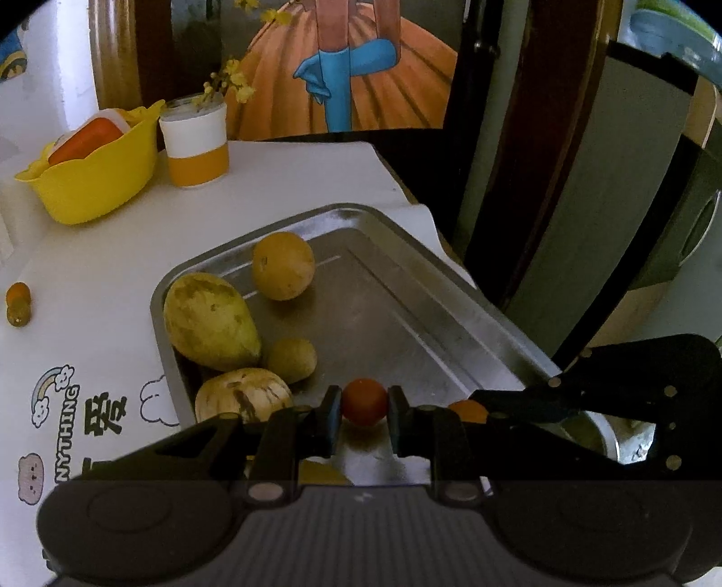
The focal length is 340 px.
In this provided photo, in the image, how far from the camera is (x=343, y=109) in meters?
0.700

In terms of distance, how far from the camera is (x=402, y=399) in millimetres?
133

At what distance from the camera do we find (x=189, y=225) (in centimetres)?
29.8

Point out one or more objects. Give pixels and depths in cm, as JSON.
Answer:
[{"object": "round yellow fruit", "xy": [282, 266], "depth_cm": 21.2}, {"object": "yellow bowl", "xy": [94, 180], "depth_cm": 24.6}, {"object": "metal tray", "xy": [406, 316], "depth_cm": 23.0}, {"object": "large yellow-green fruit", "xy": [209, 323], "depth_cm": 16.8}, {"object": "small red fruit", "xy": [364, 401], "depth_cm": 15.3}, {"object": "white-and-orange cup", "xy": [196, 149], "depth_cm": 31.3}]

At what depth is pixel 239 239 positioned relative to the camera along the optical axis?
259 millimetres

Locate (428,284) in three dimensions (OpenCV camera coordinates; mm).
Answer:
(47, -22, 245)

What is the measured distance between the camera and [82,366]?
7.12 inches

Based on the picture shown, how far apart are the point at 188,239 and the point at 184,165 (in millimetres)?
117

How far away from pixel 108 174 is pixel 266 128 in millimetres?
496

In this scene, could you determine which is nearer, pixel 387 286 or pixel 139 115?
pixel 387 286

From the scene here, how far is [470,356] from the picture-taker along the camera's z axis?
0.683 ft

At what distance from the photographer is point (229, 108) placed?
1.939 feet

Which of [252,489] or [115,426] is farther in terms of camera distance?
[115,426]

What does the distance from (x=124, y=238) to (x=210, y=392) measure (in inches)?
9.97

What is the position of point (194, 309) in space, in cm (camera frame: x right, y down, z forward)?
(-9.3, -0.2, 16.6)

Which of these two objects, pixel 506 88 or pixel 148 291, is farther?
pixel 506 88

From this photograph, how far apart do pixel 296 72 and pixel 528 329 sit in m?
0.885

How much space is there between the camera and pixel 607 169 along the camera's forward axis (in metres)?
0.499
